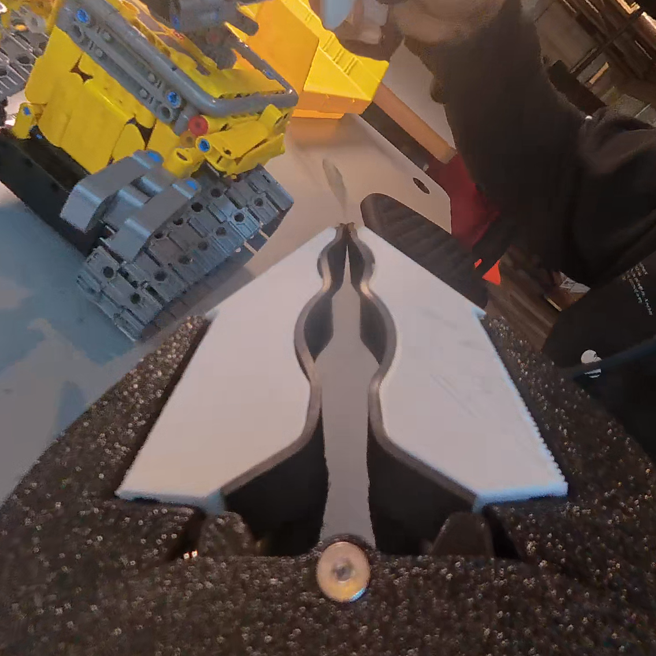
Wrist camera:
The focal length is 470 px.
excess range of the point at (297,58) relative to the point at (422,437):
38.1 cm.
nearer the camera, the point at (387,334) or the point at (582,118):
The point at (387,334).
range to the point at (52,136):
20.8 cm.
distance from camera to the point at (437,334):
9.1 cm.
the point at (167,435) camera range:
7.6 cm.
Distance (the point at (52,136), the point at (422,437)):
21.8 cm.
